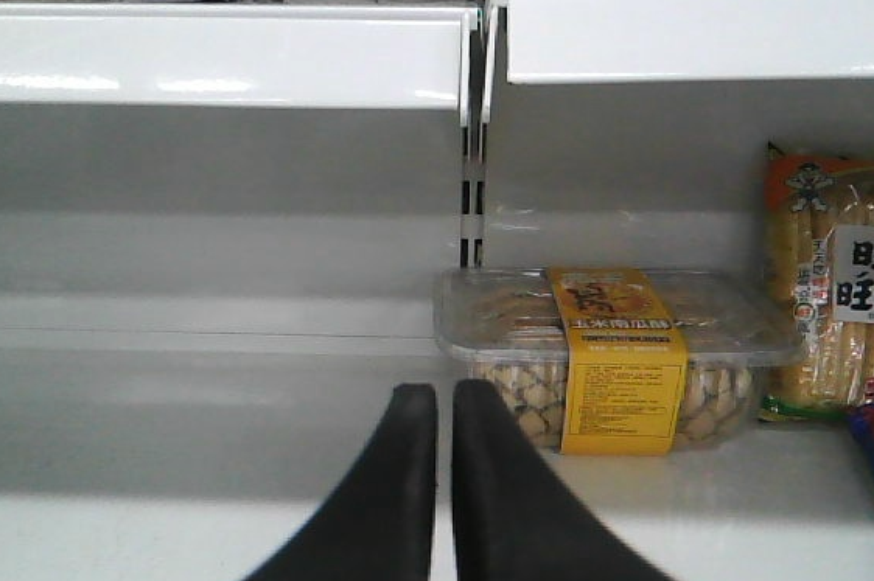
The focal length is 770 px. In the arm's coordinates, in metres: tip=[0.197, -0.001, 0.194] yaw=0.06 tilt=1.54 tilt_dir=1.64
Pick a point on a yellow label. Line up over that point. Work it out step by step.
Yellow label: pixel (615, 356)
Spot straight below the gripper: (445, 551)
Offset right in the picture: about 0.110 m
Offset up in the picture: about 0.322 m
Picture right, in the arm's axes = (cos(yaw), sin(yaw)) = (cos(0.06), sin(0.06)) = (0.998, 0.060)
Picture up, in the arm's axes = (-sin(yaw), cos(yaw)) = (-0.060, 0.998)
Move = offset right * picture right + offset up * picture up = 0.110 * (0.998, 0.060) + 0.322 * (-0.060, 0.998) = (0.090, 0.328) m
Target = tip + move = (0.197, -0.001) + (0.090, 0.328) = (0.287, 0.327) m
Length of the move = sqrt(0.090^2 + 0.328^2) = 0.340 m
Already lined up (within 0.02 m)? 0.340 >= 0.02, so no
